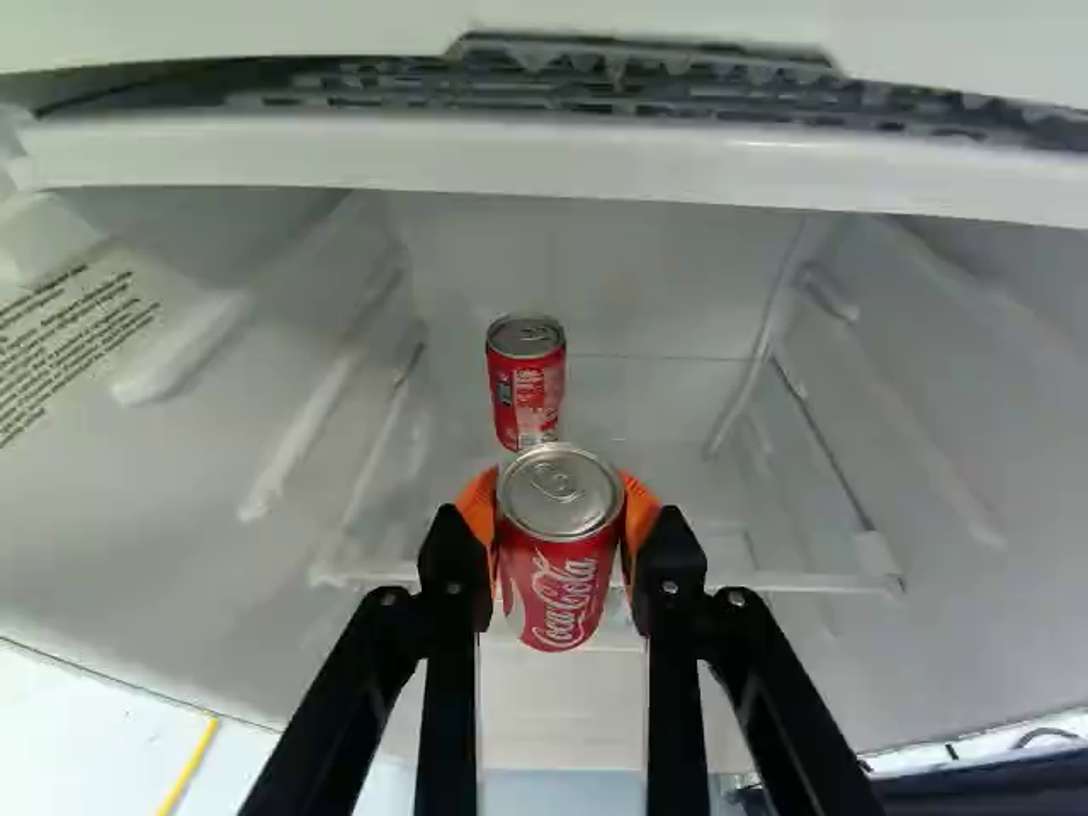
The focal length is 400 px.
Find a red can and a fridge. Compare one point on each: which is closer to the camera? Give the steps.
Red can: at (556, 493), depth ~ 15.2 cm
Fridge: at (803, 250), depth ~ 37.0 cm
Compare the depths: 15.2 < 37.0
Closer to the camera: red can
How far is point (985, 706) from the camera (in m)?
0.21
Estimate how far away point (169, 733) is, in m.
0.50
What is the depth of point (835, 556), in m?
0.32
